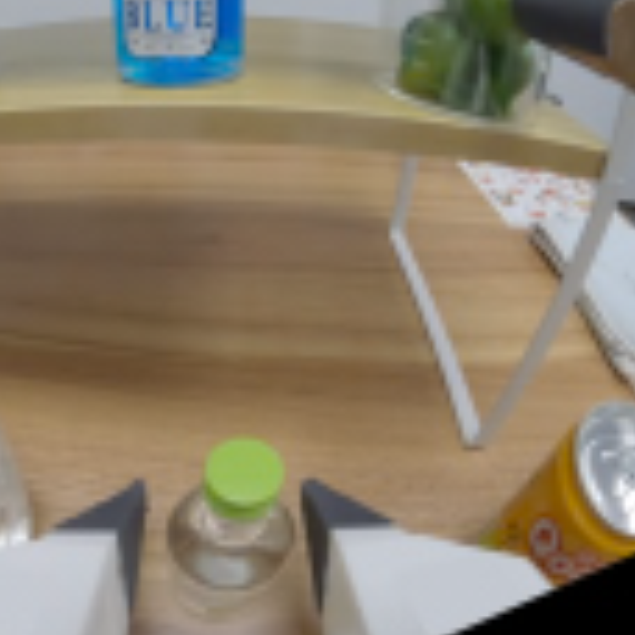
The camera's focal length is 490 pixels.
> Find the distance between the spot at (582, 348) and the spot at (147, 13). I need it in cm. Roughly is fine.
33
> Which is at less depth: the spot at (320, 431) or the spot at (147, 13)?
spot at (147, 13)
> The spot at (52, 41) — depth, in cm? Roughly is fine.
19
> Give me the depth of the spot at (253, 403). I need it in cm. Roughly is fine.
24
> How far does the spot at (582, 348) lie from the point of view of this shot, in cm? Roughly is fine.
31
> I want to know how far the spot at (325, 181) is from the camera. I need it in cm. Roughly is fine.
45
